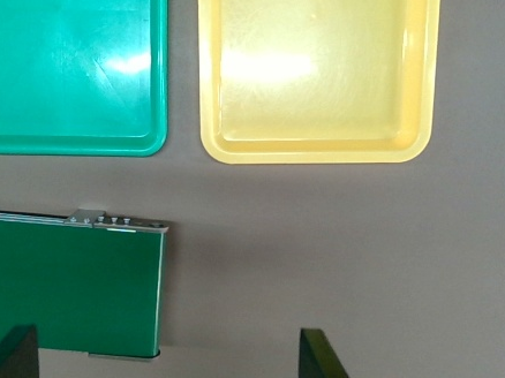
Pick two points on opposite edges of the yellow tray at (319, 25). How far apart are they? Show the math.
Physical span: about 26.5 cm
Edges: (198, 31), (437, 31)
Apparent span = 437 - 198 = 239 px
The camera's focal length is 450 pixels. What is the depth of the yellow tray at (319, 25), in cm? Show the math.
Distance from the camera = focal length * physical span / apparent span = 450 * 26.5 / 239 = 49.9 cm
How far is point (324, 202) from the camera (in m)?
0.550
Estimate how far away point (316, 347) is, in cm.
13.1
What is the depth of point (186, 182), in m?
0.551
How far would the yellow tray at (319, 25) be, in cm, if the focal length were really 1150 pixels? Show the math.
Distance from the camera = focal length * physical span / apparent span = 1150 * 26.5 / 239 = 127.5 cm
